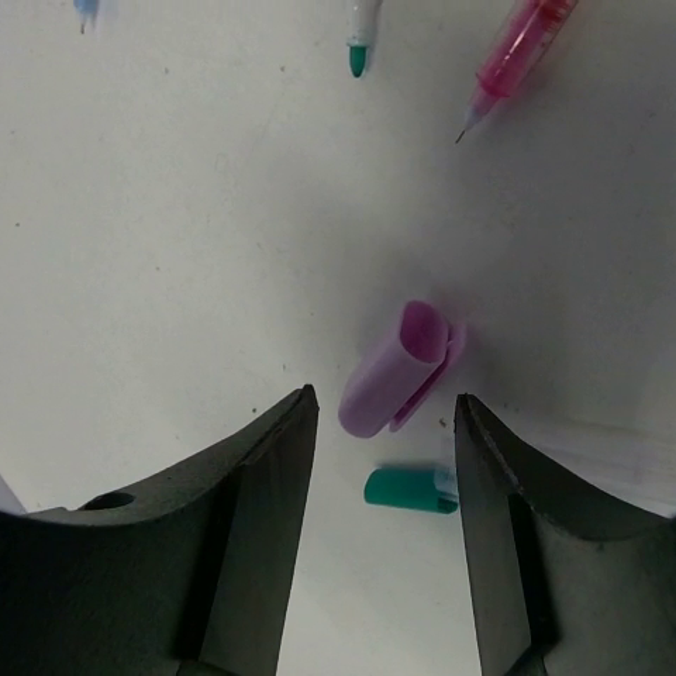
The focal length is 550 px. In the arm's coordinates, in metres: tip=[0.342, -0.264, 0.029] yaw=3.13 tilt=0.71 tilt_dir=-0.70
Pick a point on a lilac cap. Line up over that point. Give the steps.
Lilac cap: pixel (396, 371)
Going straight down, the gripper lands at: (384, 406)
Offset right in the image ≈ 0.004 m
Offset up in the image ≈ 0.012 m
Image right, in the arm's axes = (cos(yaw), sin(yaw)) = (cos(3.13), sin(3.13)) = (-1.000, 0.012)
Image up, in the arm's axes = (-sin(yaw), cos(yaw)) = (-0.012, -1.000)
Move = offset right × image right + offset up × image up = 0.004 × (-1.000, 0.012) + 0.012 × (-0.012, -1.000) = (-0.004, -0.012) m
Goal = tip + move = (0.342, -0.264) + (-0.004, -0.012) = (0.338, -0.276) m
Distance to move = √((-0.004)² + (-0.012)²) = 0.013 m
Already lined up (within 0.02 m)? 0.013 < 0.02, so yes
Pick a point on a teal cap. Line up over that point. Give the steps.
Teal cap: pixel (407, 489)
Going straight down, the gripper lands at: (384, 406)
Offset right in the image ≈ -0.001 m
Offset up in the image ≈ -0.038 m
Image right, in the arm's axes = (cos(yaw), sin(yaw)) = (cos(3.13), sin(3.13)) = (-1.000, 0.012)
Image up, in the arm's axes = (-sin(yaw), cos(yaw)) = (-0.012, -1.000)
Move = offset right × image right + offset up × image up = -0.001 × (-1.000, 0.012) + (-0.038) × (-0.012, -1.000) = (0.001, 0.038) m
Goal = tip + move = (0.342, -0.264) + (0.001, 0.038) = (0.343, -0.226) m
Distance to move = √(0.001² + 0.038²) = 0.038 m
Already lined up (within 0.02 m)? 0.038 ≥ 0.02, so no
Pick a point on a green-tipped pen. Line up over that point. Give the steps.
Green-tipped pen: pixel (361, 35)
Going straight down, the gripper lands at: (384, 406)
Offset right in the image ≈ -0.017 m
Offset up in the image ≈ 0.090 m
Image right, in the arm's axes = (cos(yaw), sin(yaw)) = (cos(3.13), sin(3.13)) = (-1.000, 0.012)
Image up, in the arm's axes = (-sin(yaw), cos(yaw)) = (-0.012, -1.000)
Move = offset right × image right + offset up × image up = -0.017 × (-1.000, 0.012) + 0.090 × (-0.012, -1.000) = (0.016, -0.090) m
Goal = tip + move = (0.342, -0.264) + (0.016, -0.090) = (0.358, -0.354) m
Distance to move = √(0.016² + (-0.090)²) = 0.091 m
Already lined up (within 0.02 m)? 0.091 ≥ 0.02, so no
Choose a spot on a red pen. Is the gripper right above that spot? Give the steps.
Red pen: pixel (521, 49)
Going straight down, the gripper lands at: (384, 406)
Offset right in the image ≈ 0.024 m
Offset up in the image ≈ 0.086 m
Image right, in the arm's axes = (cos(yaw), sin(yaw)) = (cos(3.13), sin(3.13)) = (-1.000, 0.012)
Image up, in the arm's axes = (-sin(yaw), cos(yaw)) = (-0.012, -1.000)
Move = offset right × image right + offset up × image up = 0.024 × (-1.000, 0.012) + 0.086 × (-0.012, -1.000) = (-0.025, -0.086) m
Goal = tip + move = (0.342, -0.264) + (-0.025, -0.086) = (0.317, -0.350) m
Distance to move = √((-0.025)² + (-0.086)²) = 0.090 m
Lined up (within 0.02 m)? 0.090 ≥ 0.02, so no
